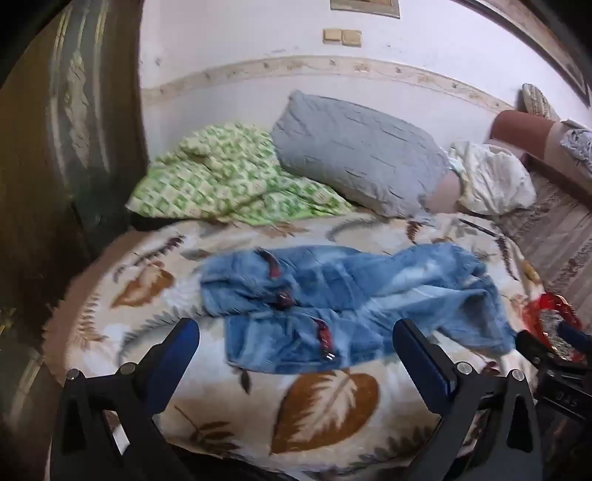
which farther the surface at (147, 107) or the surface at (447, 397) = the surface at (147, 107)
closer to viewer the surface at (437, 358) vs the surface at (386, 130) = the surface at (437, 358)
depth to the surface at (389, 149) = 20.6 inches
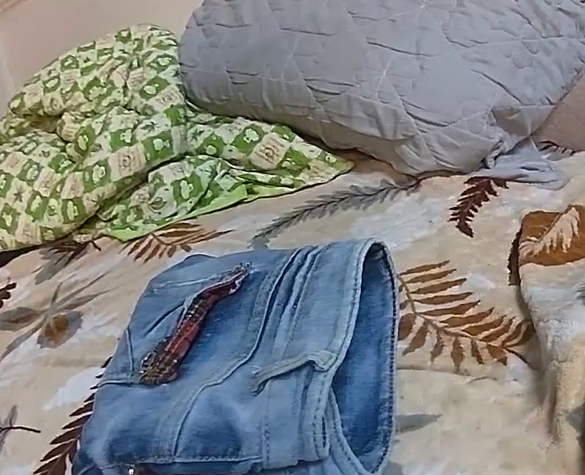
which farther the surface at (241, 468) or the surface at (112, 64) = the surface at (112, 64)
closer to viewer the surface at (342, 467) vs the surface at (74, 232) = the surface at (342, 467)
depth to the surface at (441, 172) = 22.9 inches
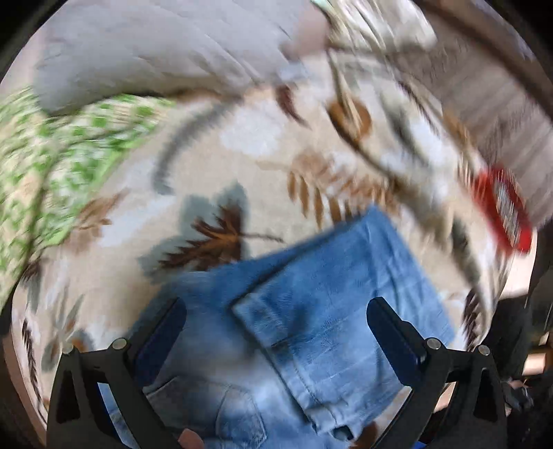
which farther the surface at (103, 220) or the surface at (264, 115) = the surface at (264, 115)
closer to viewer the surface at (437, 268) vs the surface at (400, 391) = the surface at (400, 391)
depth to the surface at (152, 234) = 8.8 inches
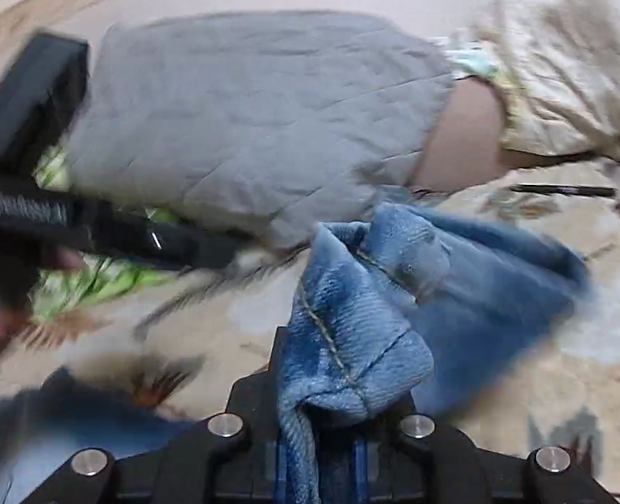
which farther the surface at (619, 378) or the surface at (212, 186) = the surface at (212, 186)
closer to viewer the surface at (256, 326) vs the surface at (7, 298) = the surface at (7, 298)
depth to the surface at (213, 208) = 22.1 inches
